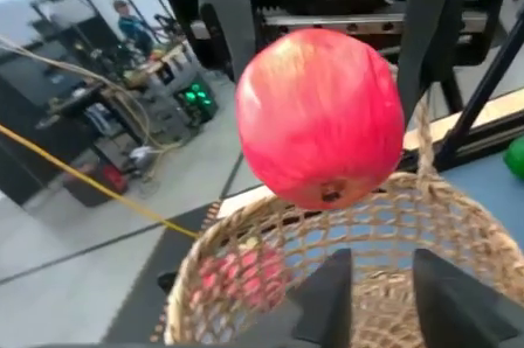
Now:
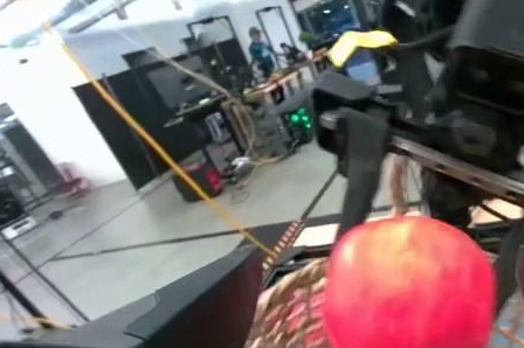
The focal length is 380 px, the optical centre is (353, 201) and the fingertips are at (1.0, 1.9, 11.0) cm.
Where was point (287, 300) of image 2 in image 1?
[216, 252]
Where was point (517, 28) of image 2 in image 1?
out of view
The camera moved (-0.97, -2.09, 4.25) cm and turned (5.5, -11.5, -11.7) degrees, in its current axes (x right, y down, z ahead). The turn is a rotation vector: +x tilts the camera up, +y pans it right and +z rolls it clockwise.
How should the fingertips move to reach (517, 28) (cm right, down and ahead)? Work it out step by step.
Same point in image 1: out of view, so can't triangulate
Depth by eye ≈ 15.8 cm
Right of the camera = (x - centre x) · depth / focal length = (517 - 353) · 15.8 / 380 = 6.8 cm
Down from the camera = (y - centre y) · depth / focal length = (28 - 201) · 15.8 / 380 = -7.2 cm
Offset = (right, down, depth) - fingertips = (6.8, -7.2, 15.8) - (1.0, 1.9, 11.0) = (5.8, -9.1, 4.8) cm
Between the fingers? no
